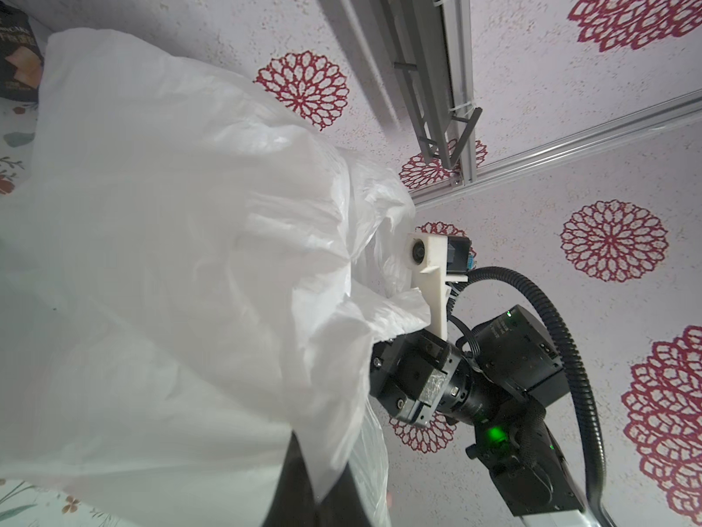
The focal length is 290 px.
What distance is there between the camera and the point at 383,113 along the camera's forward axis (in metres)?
0.562

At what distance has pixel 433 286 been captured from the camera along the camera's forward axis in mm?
251

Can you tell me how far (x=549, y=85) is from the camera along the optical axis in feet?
1.882

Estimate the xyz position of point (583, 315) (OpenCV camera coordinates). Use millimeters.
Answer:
(514, 107, 703)

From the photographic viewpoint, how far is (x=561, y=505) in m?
0.243

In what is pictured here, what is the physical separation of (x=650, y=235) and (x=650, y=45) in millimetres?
349

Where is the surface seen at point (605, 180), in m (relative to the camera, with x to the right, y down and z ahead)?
(0.586, -0.180, 0.733)

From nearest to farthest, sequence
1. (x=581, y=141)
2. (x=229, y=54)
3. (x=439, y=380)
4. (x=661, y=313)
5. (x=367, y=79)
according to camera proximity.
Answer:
1. (x=439, y=380)
2. (x=229, y=54)
3. (x=367, y=79)
4. (x=661, y=313)
5. (x=581, y=141)

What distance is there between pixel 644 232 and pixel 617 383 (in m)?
0.305

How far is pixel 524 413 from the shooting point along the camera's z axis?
260mm

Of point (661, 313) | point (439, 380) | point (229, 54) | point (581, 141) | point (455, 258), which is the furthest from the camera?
point (581, 141)

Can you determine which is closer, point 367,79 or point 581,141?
point 367,79

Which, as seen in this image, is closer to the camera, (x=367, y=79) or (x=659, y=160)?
(x=367, y=79)

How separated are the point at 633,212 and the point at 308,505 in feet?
2.984

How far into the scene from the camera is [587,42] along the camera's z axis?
1.649 feet

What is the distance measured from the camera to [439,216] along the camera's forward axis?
0.871 m

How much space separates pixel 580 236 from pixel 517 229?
0.126m

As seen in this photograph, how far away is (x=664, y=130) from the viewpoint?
701 millimetres

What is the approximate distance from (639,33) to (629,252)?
0.397 meters

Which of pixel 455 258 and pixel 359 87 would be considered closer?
pixel 455 258

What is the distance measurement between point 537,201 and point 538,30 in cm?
41.0

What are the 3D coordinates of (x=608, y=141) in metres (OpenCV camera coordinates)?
(0.585, -0.261, 0.723)

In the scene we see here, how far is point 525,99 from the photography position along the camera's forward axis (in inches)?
23.39
